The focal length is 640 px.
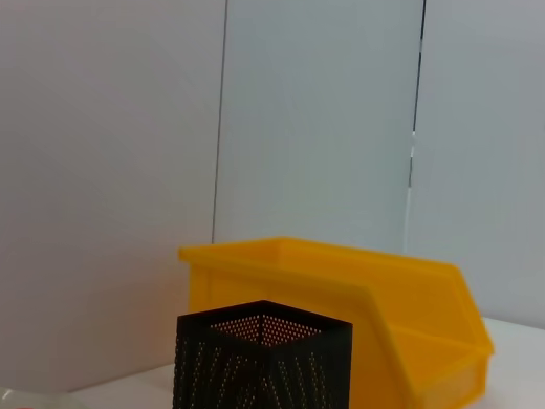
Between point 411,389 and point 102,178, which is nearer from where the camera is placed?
point 411,389

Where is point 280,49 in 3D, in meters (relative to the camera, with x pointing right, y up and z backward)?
(0.008, 0.164, -0.672)

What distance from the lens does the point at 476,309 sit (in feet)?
1.669

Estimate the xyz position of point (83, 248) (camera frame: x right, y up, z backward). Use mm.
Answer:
(-150, -34, -511)

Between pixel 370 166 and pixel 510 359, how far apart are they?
29.1cm

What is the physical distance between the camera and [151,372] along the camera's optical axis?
575 millimetres

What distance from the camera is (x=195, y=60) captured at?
581mm

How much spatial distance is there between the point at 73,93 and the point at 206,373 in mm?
259

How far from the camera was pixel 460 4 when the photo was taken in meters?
0.864

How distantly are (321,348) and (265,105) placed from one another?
37.4 cm

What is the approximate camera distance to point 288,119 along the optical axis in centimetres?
69.4

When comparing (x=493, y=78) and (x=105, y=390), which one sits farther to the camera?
(x=493, y=78)

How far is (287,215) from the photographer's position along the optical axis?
711 millimetres

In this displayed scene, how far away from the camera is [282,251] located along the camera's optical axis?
612 millimetres

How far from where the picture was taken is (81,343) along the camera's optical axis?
20.54 inches

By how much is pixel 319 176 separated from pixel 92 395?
356 millimetres

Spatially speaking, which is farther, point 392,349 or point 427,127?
point 427,127
